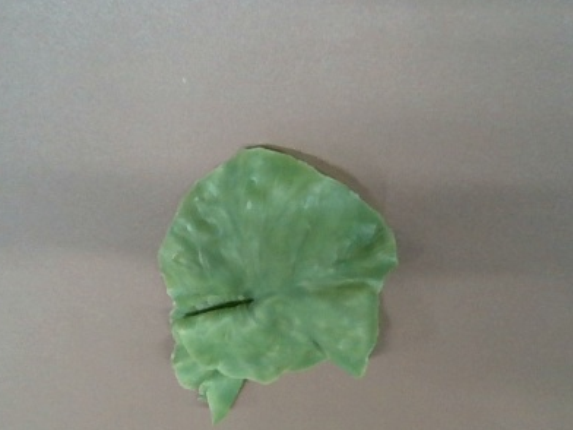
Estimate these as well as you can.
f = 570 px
> camera to pixel [16, 326] distance pls
Approx. 0.285 metres.
> What is the direct line distance between the lettuce at [276, 281] and pixel [60, 389]?
Approx. 0.148 metres.
> what is distance between pixel [275, 59] and pixel [103, 190]
Approx. 0.094 metres.
> Based on this photo, what's the distance between pixel [500, 13] and pixel [16, 326]?
Approx. 0.260 metres.
> Determine the distance from pixel [6, 9] to pixel [459, 234].
Approx. 0.196 metres.
> What's the distance from my viewpoint to pixel [60, 389]?
Approx. 0.302 metres.
